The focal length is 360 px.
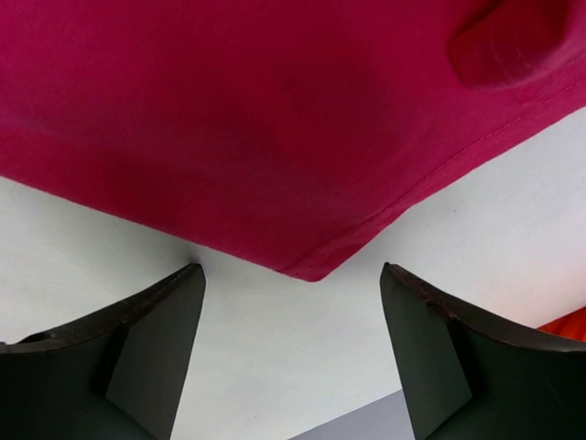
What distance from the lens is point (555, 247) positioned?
21.0 cm

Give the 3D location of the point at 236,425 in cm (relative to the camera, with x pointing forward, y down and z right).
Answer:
(32.2, 18.6, -4.8)

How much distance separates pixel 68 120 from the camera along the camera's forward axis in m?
0.089

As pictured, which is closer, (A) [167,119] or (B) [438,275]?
(A) [167,119]

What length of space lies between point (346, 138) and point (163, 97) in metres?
0.054

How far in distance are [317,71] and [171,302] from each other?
0.079 meters

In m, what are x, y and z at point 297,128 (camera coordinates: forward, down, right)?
(0.105, -0.026, 0.002)

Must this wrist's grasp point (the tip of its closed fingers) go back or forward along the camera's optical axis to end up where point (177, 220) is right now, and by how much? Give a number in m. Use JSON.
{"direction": "back", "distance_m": 0.029}

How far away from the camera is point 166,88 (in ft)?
0.291

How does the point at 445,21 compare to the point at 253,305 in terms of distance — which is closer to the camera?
the point at 445,21

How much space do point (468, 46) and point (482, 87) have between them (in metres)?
0.013

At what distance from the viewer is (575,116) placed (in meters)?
0.133

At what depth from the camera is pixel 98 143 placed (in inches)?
3.77

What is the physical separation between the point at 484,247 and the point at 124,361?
17.8 cm

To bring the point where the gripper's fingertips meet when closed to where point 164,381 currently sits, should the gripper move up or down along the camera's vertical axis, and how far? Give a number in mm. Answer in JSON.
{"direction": "down", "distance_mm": 26}

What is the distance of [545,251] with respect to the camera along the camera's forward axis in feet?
0.693

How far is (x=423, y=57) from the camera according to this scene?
96 millimetres

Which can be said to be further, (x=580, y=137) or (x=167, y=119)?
(x=580, y=137)

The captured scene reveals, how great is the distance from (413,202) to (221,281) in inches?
3.40

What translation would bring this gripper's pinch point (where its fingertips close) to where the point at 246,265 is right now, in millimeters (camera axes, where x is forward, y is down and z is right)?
(2, -1, -18)

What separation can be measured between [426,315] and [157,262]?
0.097 metres

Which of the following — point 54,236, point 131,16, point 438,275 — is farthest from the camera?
point 438,275

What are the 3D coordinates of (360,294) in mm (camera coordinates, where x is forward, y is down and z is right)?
(195, 41, 38)

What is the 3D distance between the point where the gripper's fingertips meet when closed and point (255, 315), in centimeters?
4.9

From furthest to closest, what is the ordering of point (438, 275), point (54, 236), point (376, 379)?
point (376, 379), point (438, 275), point (54, 236)

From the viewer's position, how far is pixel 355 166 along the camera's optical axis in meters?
0.119

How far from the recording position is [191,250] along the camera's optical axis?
0.450 ft
